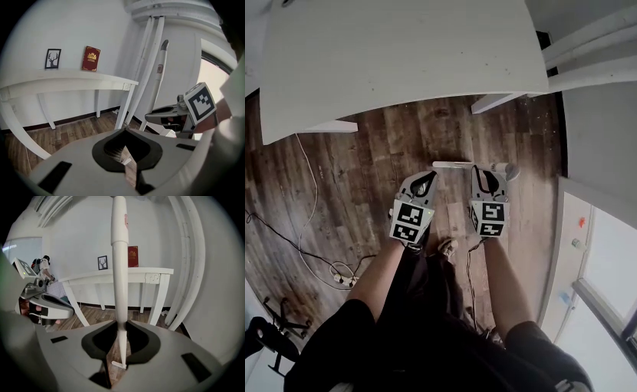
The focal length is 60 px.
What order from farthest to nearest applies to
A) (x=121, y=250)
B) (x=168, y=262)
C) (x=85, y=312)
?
(x=85, y=312) > (x=168, y=262) > (x=121, y=250)

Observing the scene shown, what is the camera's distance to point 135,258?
2.181 ft

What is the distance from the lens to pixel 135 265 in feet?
2.29

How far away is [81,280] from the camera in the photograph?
0.32m

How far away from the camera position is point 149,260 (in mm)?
671

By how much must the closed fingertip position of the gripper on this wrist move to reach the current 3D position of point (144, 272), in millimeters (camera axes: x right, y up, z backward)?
(105, 146, -142)

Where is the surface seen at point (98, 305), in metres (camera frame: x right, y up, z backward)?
(-0.512, -0.269, -1.158)

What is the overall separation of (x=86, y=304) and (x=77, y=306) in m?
0.85

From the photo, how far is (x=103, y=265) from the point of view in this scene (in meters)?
0.79

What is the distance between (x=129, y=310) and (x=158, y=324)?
538 millimetres

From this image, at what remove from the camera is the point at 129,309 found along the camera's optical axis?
1054 mm

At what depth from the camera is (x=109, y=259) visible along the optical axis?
75.6 centimetres

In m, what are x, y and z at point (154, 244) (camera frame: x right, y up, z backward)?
(0.419, 0.635, -0.565)

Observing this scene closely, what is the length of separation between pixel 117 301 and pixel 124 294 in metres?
0.02

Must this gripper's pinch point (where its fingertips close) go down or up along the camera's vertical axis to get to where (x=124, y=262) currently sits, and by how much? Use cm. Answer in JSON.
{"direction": "up", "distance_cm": 9.7}

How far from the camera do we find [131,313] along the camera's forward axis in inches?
39.00

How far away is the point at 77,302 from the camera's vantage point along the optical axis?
1.28 metres

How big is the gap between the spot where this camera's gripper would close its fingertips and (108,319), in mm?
907

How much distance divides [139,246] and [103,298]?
1018mm

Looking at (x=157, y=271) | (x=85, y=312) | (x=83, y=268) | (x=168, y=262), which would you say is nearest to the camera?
(x=157, y=271)

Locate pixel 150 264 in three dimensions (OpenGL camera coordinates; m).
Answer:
(0.377, 0.383, -0.693)

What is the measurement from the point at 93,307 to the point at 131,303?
855mm

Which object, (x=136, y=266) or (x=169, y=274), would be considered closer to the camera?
(x=169, y=274)

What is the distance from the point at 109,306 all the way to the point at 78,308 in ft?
2.09

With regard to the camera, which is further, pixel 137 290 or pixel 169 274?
pixel 137 290

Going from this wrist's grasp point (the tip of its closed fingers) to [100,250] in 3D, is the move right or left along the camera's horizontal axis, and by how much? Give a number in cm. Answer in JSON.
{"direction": "left", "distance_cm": 32.2}

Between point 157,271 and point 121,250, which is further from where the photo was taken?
point 157,271
